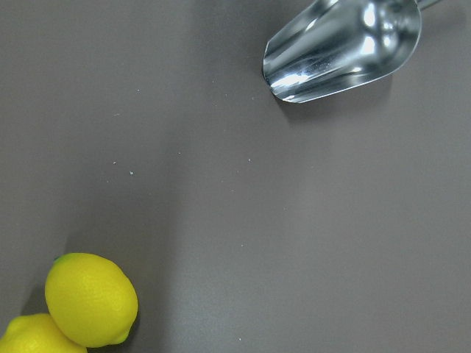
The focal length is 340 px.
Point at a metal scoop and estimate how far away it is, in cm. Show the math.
Pixel: (342, 44)
Opposite edges: (263, 64), (421, 19)
Size in the image = sqrt((421 - 263)^2 + (64 - 19)^2) = 164 px
True size: about 14.8 cm
Distance = focal length * true size / size in the image = 340 * 14.8 / 164 = 30.7 cm
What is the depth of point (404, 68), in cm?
35.1
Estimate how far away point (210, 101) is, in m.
0.340
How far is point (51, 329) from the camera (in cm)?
28.6
